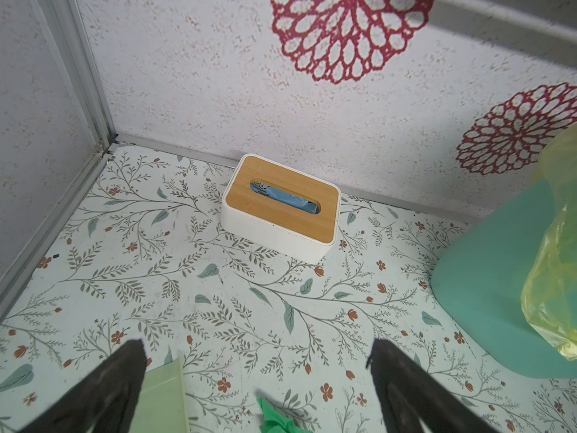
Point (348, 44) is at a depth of 36.0 cm.
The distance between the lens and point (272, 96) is 41.5 cm.
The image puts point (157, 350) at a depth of 27.6 cm.
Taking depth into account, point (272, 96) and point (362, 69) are 14.5 cm apart.
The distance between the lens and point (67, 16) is 30.0 cm.
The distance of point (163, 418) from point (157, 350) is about 6.4 cm.
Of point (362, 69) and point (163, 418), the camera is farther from point (362, 69).
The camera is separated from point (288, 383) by 30.2 cm.
